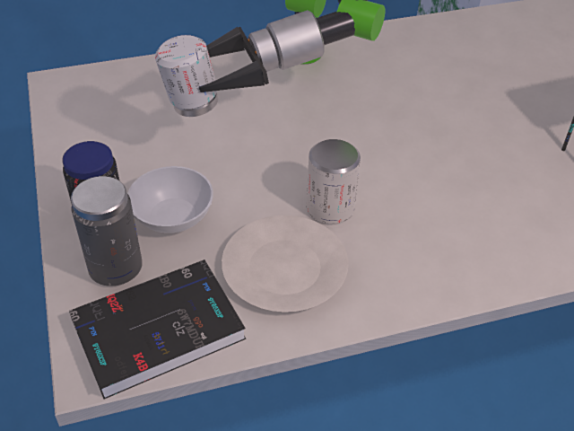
[request] Tell me the distance from the viewpoint to the jar located at (107, 231).
A) 431 mm
B) 4524 mm
C) 2067 mm
D) 944 mm
[reply] D)
[request] camera to the bowl located at (170, 198) longer than camera to pixel (563, 4)?
A) Yes
B) No
[reply] B)
[request] Determine whether pixel (178, 411) or the book located at (156, 327) is closer to the camera.
A) the book located at (156, 327)
B) pixel (178, 411)
[reply] A)
[request] Depth estimate for the can located at (332, 180), please.
A) 538 mm
B) 1049 mm
[reply] B)
[request] Which lies at the greater depth: pixel (364, 259) or pixel (156, 399)?
A) pixel (364, 259)
B) pixel (156, 399)
[reply] A)
[request] distance from camera to pixel (313, 167)?
A) 1052 mm
B) 741 mm
[reply] A)
[request] Can you tell how far pixel (293, 49) is from the camera?
A) 236 mm
B) 389 mm
C) 1055 mm
D) 641 mm
[reply] C)
